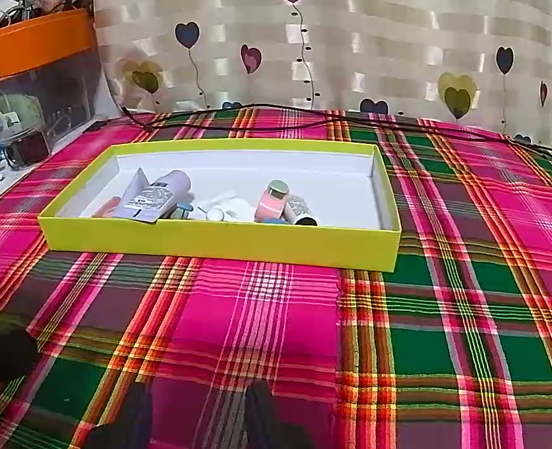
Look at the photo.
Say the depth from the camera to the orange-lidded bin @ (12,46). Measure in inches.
16.9
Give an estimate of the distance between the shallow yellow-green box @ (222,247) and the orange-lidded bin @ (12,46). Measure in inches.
18.1
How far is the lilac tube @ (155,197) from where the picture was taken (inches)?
11.1
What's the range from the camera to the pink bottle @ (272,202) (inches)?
11.4
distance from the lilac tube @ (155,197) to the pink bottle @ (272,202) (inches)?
3.4
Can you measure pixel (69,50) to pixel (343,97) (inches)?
17.3
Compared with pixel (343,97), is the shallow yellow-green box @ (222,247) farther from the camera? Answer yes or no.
no
